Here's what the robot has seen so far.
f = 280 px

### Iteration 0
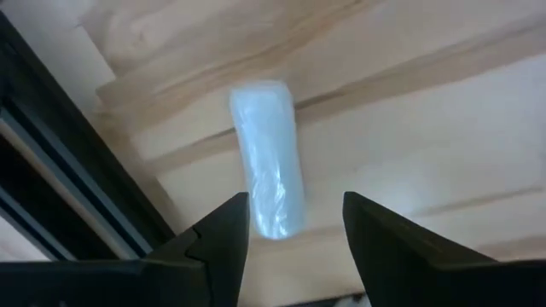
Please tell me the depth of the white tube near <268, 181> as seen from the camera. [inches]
4.7 in

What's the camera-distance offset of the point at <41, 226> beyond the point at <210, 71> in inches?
1.4 in


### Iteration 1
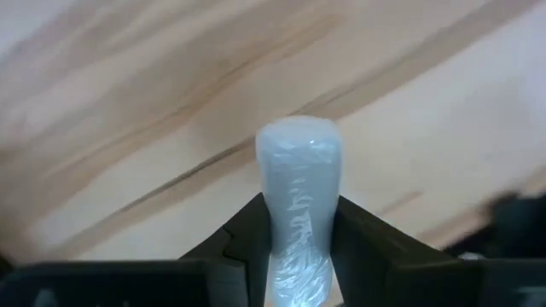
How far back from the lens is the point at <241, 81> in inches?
4.9 in

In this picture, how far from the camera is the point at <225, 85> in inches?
4.9 in

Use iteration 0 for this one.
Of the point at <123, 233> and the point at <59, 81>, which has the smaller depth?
the point at <59, 81>


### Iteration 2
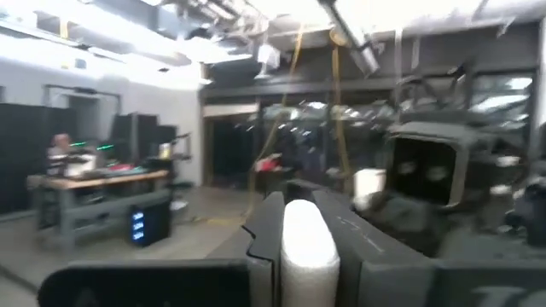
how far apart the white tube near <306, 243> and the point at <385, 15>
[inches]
170.6 in

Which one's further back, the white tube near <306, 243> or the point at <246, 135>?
the point at <246, 135>

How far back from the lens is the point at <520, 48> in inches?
146.6 in

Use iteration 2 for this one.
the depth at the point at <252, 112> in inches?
212.6 in


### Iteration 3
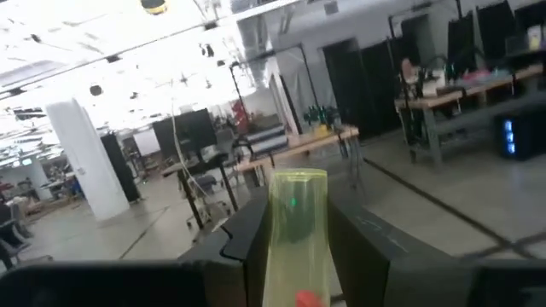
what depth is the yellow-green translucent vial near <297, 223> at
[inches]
3.8 in

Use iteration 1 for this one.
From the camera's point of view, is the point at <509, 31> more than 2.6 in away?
yes

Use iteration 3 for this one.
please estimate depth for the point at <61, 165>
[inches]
205.5 in

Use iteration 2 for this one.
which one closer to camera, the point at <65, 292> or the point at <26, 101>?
the point at <65, 292>

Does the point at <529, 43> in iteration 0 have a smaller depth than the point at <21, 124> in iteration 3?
yes

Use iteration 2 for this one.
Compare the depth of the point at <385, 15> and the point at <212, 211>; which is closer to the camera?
the point at <385, 15>

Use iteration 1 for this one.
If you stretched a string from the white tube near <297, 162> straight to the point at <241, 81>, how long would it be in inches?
2.4 in

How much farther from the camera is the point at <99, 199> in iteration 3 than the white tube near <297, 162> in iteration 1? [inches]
188.4 in

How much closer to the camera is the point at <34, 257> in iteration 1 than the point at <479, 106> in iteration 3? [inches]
118.6 in

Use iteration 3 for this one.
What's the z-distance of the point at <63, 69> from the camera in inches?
177.2 in

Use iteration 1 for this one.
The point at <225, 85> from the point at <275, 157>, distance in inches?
2.3 in

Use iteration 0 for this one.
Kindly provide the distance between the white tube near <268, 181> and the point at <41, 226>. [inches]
5.4 in

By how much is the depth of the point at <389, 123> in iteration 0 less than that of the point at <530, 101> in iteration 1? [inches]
1.9 in

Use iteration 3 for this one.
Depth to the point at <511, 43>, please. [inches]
126.7 in

